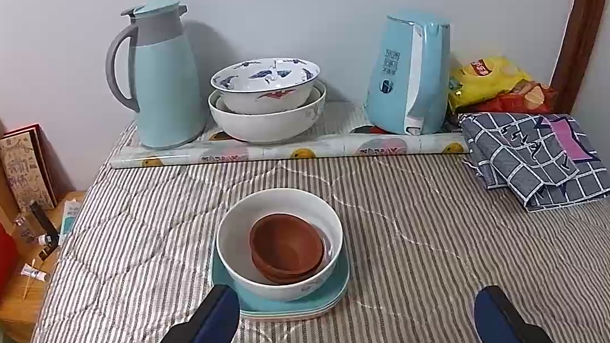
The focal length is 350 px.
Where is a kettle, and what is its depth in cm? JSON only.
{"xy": [411, 76], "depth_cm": 51.7}
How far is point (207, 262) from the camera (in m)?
0.377
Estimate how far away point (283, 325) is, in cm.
33.1
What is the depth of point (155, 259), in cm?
36.9
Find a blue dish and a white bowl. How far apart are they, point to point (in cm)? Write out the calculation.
Blue dish: pixel (313, 304), depth ~ 31.6 cm
White bowl: pixel (233, 233), depth ~ 33.0 cm
Difference across the image ~ 10.6 cm
Depth difference = 33.0 - 31.6 = 1.4 cm
Total distance = sqrt(difference across the image**2 + depth difference**2) = sqrt(10.6**2 + 1.4**2) = 10.7 cm
